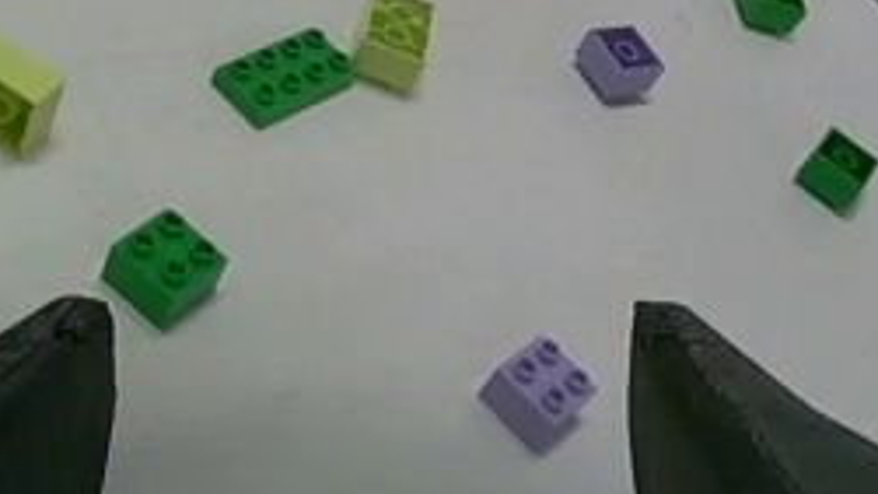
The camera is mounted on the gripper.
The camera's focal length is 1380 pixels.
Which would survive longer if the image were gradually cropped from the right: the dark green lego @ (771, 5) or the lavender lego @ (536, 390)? the lavender lego
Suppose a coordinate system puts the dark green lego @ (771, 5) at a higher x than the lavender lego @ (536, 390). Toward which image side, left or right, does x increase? right
